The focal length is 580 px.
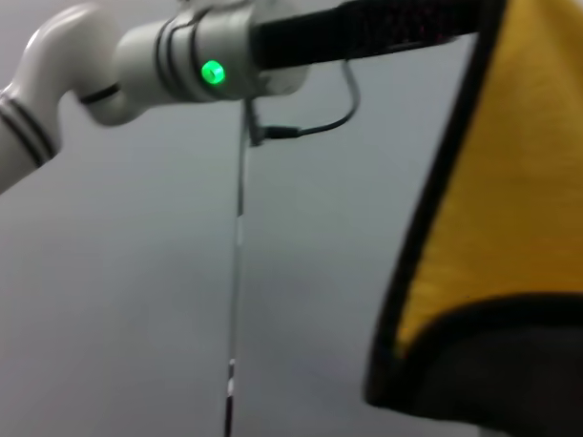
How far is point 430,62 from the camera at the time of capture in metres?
0.78

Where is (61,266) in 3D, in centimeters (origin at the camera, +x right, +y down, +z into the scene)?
(-26.0, 5.5, 65.9)

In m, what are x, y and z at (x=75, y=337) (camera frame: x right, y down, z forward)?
(-0.241, 0.133, 0.650)

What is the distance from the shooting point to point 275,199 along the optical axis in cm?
71.4

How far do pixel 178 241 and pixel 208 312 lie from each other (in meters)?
0.09

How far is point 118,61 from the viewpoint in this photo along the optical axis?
0.44m

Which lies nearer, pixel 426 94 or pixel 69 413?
pixel 69 413

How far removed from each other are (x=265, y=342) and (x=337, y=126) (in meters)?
0.29

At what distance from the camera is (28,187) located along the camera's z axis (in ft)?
2.23

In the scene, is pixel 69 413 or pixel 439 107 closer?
pixel 69 413

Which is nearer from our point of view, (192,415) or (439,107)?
(192,415)

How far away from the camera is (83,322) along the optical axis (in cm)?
65.0

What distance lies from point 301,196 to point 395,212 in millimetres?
123

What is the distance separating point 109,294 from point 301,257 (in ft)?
0.75

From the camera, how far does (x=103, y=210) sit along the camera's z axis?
0.68m

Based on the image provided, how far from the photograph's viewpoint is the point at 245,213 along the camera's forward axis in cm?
70.5

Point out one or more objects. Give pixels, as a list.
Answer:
- towel (515, 213)

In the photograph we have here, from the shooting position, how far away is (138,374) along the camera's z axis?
64.2cm
